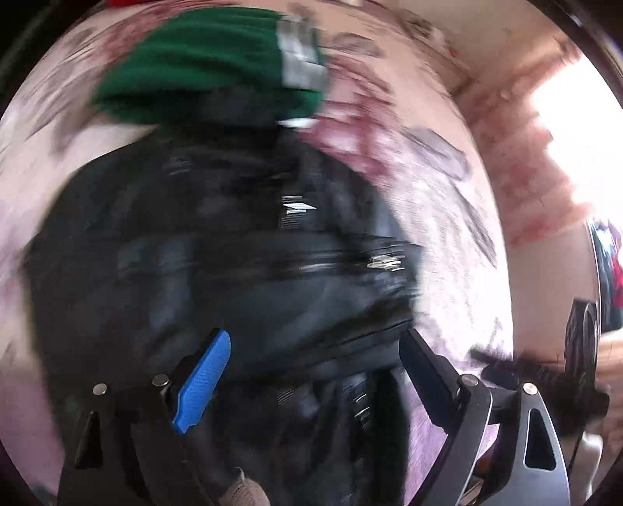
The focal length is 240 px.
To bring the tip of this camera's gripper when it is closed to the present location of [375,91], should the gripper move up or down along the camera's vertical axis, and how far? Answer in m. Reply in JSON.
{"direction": "up", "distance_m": 0.435}

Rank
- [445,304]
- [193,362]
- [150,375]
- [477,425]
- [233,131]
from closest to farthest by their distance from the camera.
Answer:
1. [477,425]
2. [193,362]
3. [150,375]
4. [233,131]
5. [445,304]

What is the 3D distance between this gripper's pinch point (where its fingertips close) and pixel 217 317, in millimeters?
105

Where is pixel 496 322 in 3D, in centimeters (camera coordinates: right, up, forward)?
(45.0, -13.6, 44.6)

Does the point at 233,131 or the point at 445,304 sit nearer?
the point at 233,131

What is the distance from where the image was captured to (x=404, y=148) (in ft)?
1.36

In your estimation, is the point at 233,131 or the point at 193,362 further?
the point at 233,131

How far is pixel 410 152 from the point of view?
1.373ft

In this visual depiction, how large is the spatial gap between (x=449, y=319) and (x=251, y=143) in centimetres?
41.4

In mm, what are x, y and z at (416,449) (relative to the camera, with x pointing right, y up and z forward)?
(121, -212, 196)

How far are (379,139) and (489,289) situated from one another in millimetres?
415

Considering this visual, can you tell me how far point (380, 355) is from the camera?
23.8 cm

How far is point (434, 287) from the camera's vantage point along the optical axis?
14.51 inches

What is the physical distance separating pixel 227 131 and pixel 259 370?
0.26 meters

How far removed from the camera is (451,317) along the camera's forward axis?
14.67 inches

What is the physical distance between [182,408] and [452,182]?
58.9 centimetres

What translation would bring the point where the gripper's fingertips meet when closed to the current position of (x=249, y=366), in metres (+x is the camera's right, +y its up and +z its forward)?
(-0.055, -0.055, 0.066)

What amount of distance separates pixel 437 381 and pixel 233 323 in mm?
171

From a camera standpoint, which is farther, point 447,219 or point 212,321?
point 447,219

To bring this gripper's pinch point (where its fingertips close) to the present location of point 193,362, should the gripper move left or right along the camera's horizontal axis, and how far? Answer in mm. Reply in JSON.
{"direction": "left", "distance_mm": 48}

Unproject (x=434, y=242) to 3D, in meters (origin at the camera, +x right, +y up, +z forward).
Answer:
(0.219, 0.042, 0.388)

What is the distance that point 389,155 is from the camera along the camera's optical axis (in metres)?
0.39

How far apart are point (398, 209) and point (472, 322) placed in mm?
280

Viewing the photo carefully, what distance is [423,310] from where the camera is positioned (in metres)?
0.35

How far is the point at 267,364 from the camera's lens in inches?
7.94

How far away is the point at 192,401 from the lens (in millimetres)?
71

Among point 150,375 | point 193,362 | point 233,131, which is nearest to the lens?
point 193,362
